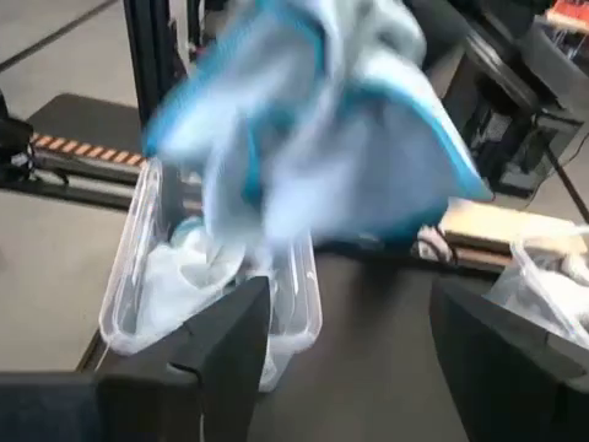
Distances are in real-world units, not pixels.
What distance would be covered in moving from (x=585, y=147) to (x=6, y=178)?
11.673ft

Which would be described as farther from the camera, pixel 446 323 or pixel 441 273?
pixel 441 273

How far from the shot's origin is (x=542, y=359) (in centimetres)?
6.2

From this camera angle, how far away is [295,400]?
45.2 cm

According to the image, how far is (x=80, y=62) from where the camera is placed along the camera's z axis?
232.7 cm

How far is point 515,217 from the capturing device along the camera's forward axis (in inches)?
26.97

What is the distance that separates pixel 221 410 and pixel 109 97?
2362 mm

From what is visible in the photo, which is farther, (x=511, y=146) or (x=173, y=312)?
(x=511, y=146)

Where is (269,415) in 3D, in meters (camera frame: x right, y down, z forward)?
(-0.027, 0.215, 0.437)

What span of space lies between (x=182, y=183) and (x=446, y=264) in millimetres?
421

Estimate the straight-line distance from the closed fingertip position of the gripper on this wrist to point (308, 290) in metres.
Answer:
0.279

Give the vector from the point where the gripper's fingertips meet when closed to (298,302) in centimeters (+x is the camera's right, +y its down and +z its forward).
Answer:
(-1.2, 6.0, 27.8)

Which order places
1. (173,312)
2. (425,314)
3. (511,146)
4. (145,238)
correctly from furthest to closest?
(511,146)
(425,314)
(145,238)
(173,312)

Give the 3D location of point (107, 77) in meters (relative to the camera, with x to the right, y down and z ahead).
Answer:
(-1.039, -0.797, 2.260)

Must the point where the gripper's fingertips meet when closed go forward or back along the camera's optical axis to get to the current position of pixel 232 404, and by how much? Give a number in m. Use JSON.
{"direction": "back", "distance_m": 0.036}

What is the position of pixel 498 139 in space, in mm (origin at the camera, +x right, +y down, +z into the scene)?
(1074, -429, 2022)

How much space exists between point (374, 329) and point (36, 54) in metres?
2.621

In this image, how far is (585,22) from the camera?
2.373 m

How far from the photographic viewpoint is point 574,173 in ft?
8.532

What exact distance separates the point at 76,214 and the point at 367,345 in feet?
5.060

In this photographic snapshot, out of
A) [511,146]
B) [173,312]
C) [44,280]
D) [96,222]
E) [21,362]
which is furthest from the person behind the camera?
[511,146]

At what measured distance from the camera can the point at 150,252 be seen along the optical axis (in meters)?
0.415

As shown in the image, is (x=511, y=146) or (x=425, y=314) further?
(x=511, y=146)

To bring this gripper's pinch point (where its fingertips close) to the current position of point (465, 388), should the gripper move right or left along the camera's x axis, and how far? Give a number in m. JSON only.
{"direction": "right", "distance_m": 0.021}

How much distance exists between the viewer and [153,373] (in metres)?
0.057

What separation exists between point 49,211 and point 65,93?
75.6cm

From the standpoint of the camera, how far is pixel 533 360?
62mm
